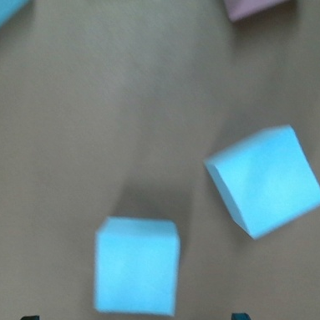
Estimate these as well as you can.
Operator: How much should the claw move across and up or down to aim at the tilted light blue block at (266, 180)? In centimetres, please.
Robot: right by 8.9 cm / up by 6.6 cm
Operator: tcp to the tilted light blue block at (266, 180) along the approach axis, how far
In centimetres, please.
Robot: 7.5 cm
